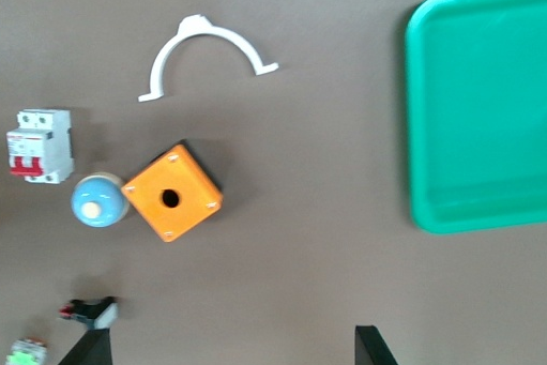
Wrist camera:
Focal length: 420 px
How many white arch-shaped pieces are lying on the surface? There is one white arch-shaped piece.
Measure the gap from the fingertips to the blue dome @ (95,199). Around 34.7 centimetres.
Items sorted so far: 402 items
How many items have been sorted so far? So far, 402 items have been sorted.
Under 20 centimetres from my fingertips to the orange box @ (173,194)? No.
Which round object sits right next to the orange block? A blue round object with a pale centre sits right next to the orange block.
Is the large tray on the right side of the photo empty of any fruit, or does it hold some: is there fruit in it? No, there is no fruit in the tray.
